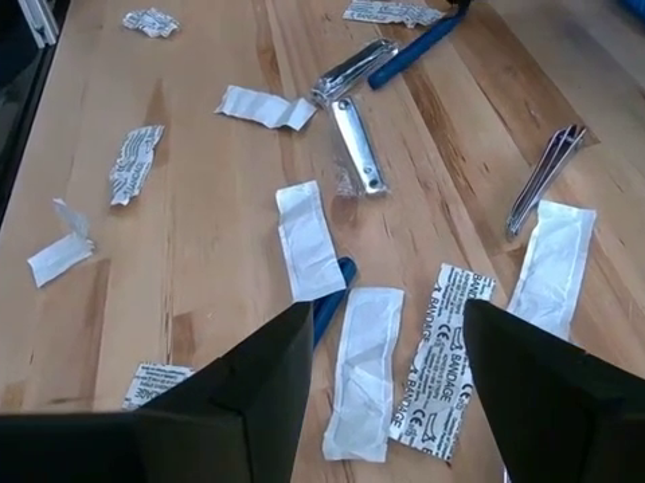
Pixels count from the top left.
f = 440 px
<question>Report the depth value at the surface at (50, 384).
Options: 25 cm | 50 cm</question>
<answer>25 cm</answer>
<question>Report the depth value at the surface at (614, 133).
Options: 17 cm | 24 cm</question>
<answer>24 cm</answer>
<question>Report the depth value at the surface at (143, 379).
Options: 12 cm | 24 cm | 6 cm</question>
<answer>24 cm</answer>
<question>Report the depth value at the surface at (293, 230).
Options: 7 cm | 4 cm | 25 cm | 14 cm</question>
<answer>25 cm</answer>
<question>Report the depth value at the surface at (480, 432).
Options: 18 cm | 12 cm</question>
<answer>18 cm</answer>
